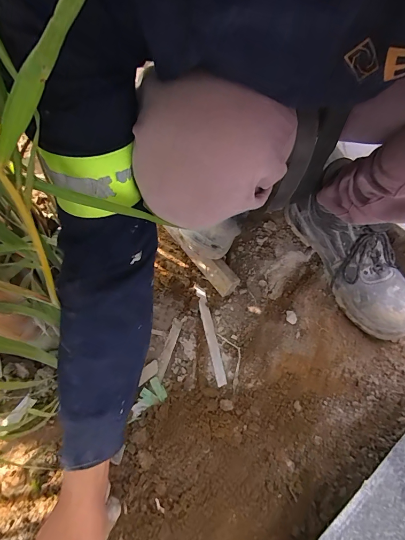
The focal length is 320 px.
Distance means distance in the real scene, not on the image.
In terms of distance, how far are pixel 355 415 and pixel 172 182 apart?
45.5cm

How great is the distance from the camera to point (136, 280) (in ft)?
1.067

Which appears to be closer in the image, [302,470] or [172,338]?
[302,470]

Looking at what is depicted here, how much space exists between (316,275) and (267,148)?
38.1cm

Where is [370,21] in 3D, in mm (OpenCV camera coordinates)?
(108, -160, 206)

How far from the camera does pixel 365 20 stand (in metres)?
0.207

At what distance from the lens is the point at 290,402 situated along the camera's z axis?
1.612 feet

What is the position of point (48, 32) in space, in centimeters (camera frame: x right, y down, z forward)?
(-6.3, -9.7, 13.2)

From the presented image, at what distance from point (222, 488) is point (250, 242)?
1.325 ft

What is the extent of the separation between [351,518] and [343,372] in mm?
197

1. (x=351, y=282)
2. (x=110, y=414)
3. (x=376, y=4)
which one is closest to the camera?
(x=376, y=4)

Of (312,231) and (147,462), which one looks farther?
(312,231)

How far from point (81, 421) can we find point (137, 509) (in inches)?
8.50

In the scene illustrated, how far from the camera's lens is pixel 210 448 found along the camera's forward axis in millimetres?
462

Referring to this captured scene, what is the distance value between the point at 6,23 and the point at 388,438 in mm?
603

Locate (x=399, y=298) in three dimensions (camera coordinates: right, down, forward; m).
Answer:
(0.304, 0.043, 0.495)

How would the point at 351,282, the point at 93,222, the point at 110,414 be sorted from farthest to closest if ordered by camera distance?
the point at 351,282
the point at 110,414
the point at 93,222

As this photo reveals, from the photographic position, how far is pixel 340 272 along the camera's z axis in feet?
1.715

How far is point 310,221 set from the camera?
0.545 metres

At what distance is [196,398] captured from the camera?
50.3 centimetres

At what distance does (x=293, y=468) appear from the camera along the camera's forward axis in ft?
1.500

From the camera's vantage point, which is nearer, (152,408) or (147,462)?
(147,462)

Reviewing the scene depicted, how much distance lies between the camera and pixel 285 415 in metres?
0.484
